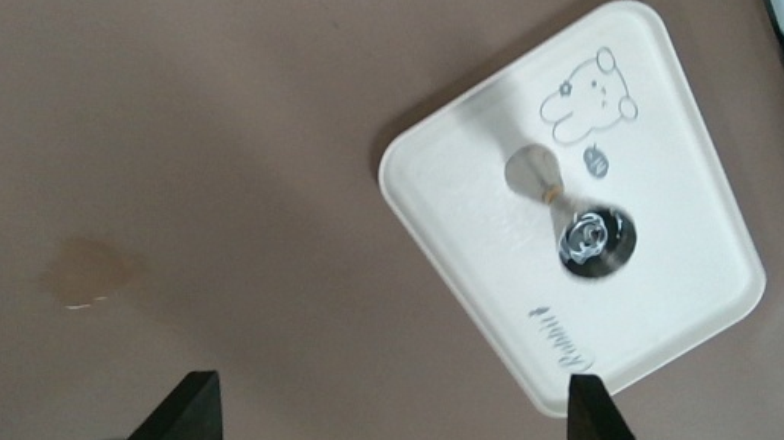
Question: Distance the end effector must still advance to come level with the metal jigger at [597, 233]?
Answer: The along-axis distance from the fingertips to the metal jigger at [597, 233] works out to 6.7 inches.

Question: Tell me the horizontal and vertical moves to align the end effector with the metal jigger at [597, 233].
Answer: To face the metal jigger at [597, 233] head-on, the hand should translate 4.1 inches right and 0.8 inches up.

